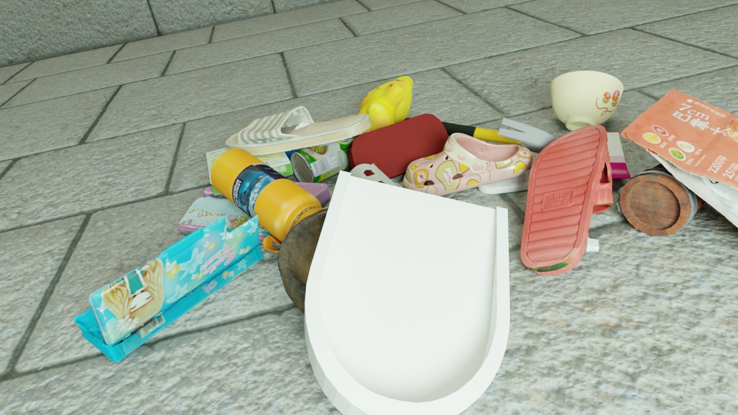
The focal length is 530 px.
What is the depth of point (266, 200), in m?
0.708
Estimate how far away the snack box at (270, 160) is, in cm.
92.0
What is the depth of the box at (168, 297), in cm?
65.3
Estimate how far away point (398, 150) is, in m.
0.864
